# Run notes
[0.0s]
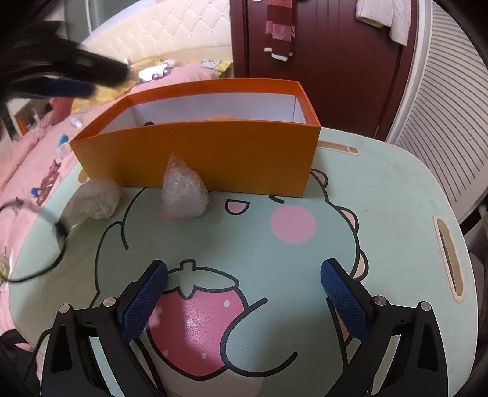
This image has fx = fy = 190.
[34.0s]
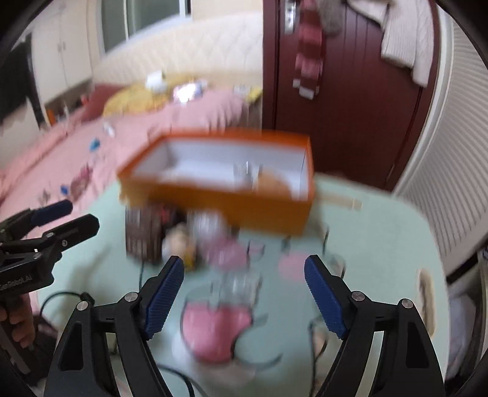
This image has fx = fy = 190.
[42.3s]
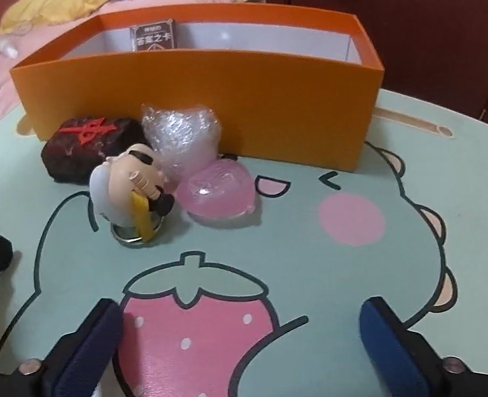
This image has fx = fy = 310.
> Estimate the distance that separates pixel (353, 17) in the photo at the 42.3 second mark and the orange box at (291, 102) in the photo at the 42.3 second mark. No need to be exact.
130 millimetres
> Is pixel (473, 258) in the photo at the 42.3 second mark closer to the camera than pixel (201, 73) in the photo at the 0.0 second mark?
yes
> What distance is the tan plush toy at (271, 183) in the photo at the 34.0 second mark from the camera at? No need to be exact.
225 millimetres
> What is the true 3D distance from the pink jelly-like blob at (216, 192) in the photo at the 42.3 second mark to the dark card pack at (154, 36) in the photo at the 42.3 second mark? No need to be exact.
168 millimetres
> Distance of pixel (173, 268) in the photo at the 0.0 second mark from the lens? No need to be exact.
118 millimetres
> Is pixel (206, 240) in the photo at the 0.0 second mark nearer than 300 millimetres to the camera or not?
yes
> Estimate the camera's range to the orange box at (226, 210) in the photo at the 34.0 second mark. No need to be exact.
198 millimetres
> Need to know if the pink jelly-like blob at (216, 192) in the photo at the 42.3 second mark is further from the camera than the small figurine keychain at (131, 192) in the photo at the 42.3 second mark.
yes
